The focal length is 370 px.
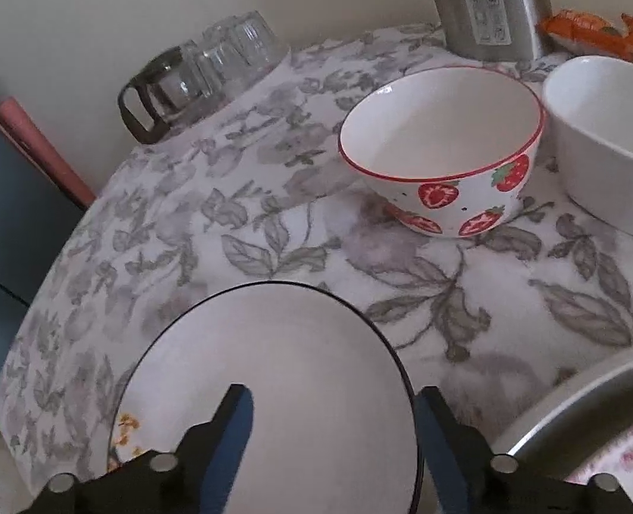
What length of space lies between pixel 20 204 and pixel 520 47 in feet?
4.719

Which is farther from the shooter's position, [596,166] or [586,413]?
[596,166]

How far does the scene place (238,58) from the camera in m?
0.436

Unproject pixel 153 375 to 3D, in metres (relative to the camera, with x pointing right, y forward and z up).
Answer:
(-0.104, 0.205, -0.072)

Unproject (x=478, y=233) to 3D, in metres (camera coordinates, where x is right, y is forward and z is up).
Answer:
(0.089, 0.189, 0.015)

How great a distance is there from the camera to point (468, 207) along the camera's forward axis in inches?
6.48

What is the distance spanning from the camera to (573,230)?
0.169 metres

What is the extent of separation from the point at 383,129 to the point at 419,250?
84 millimetres

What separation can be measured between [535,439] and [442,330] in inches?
3.08

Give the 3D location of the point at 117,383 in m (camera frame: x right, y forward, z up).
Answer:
(-0.160, 0.247, -0.096)

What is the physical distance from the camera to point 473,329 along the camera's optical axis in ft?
0.538

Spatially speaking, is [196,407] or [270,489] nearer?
[270,489]

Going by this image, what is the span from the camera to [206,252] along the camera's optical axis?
287mm

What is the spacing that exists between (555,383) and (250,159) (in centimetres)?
31.8

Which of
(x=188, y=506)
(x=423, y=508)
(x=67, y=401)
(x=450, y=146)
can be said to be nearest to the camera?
(x=188, y=506)

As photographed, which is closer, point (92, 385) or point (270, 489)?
point (270, 489)

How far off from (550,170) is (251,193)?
235 millimetres

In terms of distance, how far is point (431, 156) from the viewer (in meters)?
0.247

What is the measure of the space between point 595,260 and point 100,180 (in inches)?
57.66

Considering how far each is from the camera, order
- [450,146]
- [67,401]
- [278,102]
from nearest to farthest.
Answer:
[450,146], [67,401], [278,102]

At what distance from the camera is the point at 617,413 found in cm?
8.8

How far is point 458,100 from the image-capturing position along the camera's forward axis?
8.30 inches

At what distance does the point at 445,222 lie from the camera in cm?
18.1
